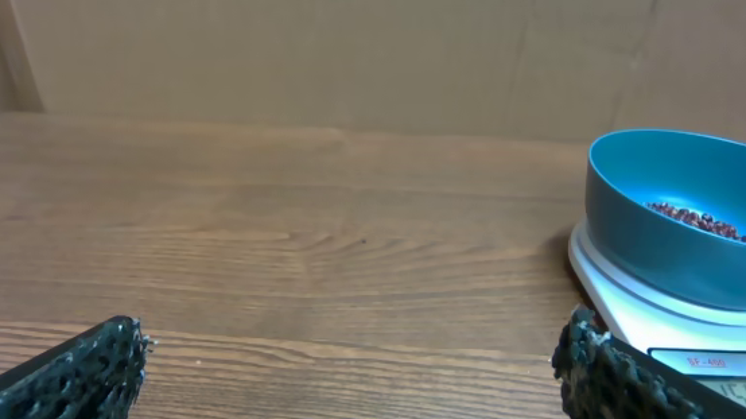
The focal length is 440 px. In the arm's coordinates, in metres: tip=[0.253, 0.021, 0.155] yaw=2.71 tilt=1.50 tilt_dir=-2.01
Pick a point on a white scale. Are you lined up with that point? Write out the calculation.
White scale: pixel (722, 346)
Spot straight below the gripper: below the picture
Offset right in the picture ~ 0.242 m
Offset up in the picture ~ 0.123 m
Picture right, in the arm's axes = (cos(yaw), sin(yaw)) = (cos(2.71), sin(2.71)) = (-0.908, 0.418)
Picture up, in the arm's axes = (-sin(yaw), cos(yaw)) = (-0.418, -0.908)
Move = offset right * picture right + offset up * picture up = 0.242 * (-0.908, 0.418) + 0.123 * (-0.418, -0.908) = (-0.271, -0.011) m
Goal = tip + move = (0.253, 0.021) + (-0.271, -0.011) = (-0.018, 0.010) m
Length of the move = sqrt((-0.271)**2 + (-0.011)**2) = 0.271 m
Lined up (within 0.02 m)? 0.271 >= 0.02, so no
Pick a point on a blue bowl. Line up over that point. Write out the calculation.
Blue bowl: pixel (698, 171)
Spot straight below the gripper: below the picture
Offset right in the picture ~ 0.298 m
Offset up in the picture ~ 0.263 m
Picture right, in the arm's axes = (cos(yaw), sin(yaw)) = (cos(2.71), sin(2.71)) = (-0.908, 0.418)
Picture up, in the arm's axes = (-sin(yaw), cos(yaw)) = (-0.418, -0.908)
Move = offset right * picture right + offset up * picture up = 0.298 * (-0.908, 0.418) + 0.263 * (-0.418, -0.908) = (-0.381, -0.114) m
Goal = tip + move = (0.253, 0.021) + (-0.381, -0.114) = (-0.128, -0.093) m
Length of the move = sqrt((-0.381)**2 + (-0.114)**2) = 0.398 m
Lined up to begin with (within 0.02 m)? 0.398 >= 0.02, so no
